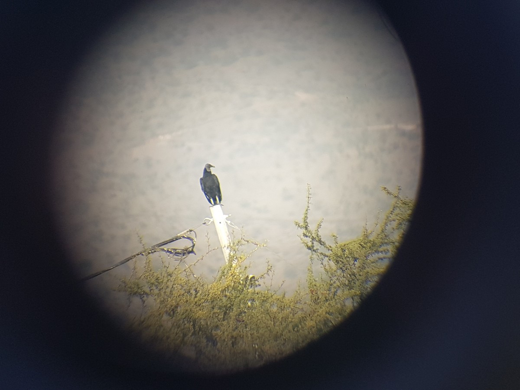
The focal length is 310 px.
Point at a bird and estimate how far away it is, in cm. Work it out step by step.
Location: (210, 185)
Opposite edges: (205, 164), (215, 203)
Apparent size = sqrt((215 - 205)**2 + (203 - 164)**2) = 40 px
Real size ~ 57.1 cm
Distance = focal length * real size / apparent size = 310 * 57.1 / 40 = 442.5 cm
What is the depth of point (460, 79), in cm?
380.7
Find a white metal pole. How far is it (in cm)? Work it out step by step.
Location: (221, 229)
Opposite edges: (215, 204), (229, 260)
Apparent size = sqrt((229 - 215)**2 + (260 - 204)**2) = 58 px
Real size ~ 81.2 cm
Distance = focal length * real size / apparent size = 310 * 81.2 / 58 = 434.0 cm
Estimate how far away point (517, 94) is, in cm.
333.3
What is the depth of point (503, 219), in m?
3.394
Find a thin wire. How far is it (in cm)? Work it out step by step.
Location: (158, 249)
Opposite edges: (80, 279), (203, 223)
Apparent size = sqrt((203 - 80)**2 + (279 - 223)**2) = 135 px
Real size ~ 186.7 cm
Distance = focal length * real size / apparent size = 310 * 186.7 / 135 = 428.7 cm
